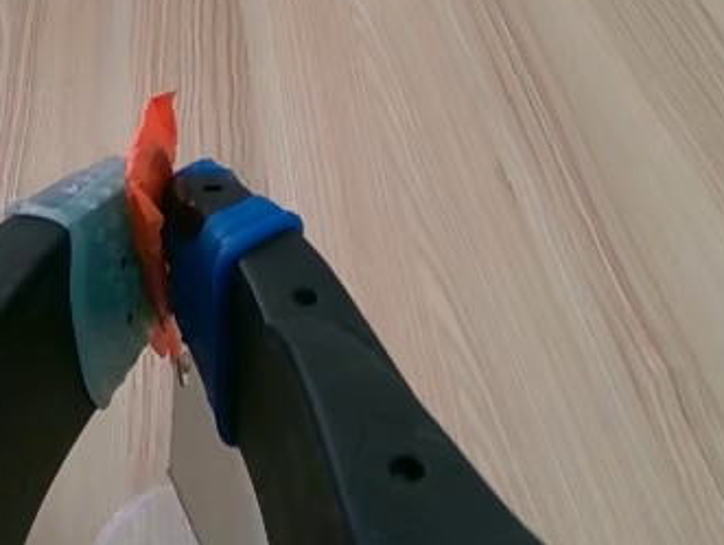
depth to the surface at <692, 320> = 46.5 centimeters
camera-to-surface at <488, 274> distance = 47.4 centimeters
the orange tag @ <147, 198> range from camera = 11.5 centimeters
